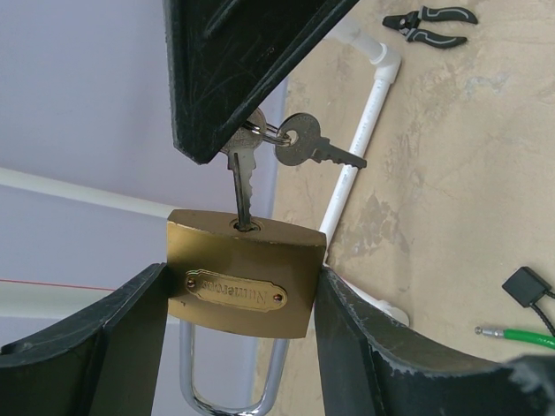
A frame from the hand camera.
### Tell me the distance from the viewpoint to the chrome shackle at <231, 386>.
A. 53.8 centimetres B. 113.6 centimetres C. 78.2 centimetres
C. 78.2 centimetres

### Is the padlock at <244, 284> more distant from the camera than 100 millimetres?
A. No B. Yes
B. Yes

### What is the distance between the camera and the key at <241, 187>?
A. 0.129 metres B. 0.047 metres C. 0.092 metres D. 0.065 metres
A. 0.129 metres

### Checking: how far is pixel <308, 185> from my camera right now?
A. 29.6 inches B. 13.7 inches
A. 29.6 inches

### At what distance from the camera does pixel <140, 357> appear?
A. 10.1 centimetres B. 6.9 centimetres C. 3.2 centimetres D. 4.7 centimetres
A. 10.1 centimetres

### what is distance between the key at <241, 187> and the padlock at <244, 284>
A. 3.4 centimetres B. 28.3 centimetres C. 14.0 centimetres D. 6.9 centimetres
A. 3.4 centimetres

